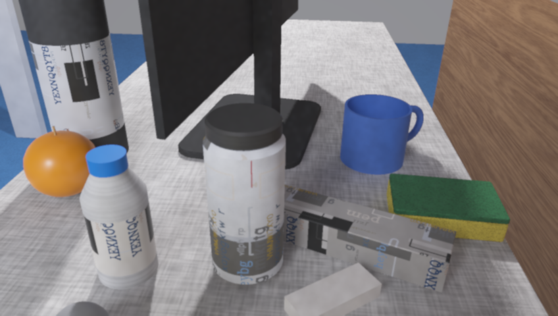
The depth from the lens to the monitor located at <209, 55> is 442 mm.
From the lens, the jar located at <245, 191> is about 339 mm away.
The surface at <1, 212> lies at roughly 480 mm from the camera.
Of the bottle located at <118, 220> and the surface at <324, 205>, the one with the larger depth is the surface at <324, 205>.
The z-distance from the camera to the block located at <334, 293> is 365 mm.
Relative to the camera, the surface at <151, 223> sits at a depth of 388 mm.
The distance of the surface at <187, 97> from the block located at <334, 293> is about 212 mm.
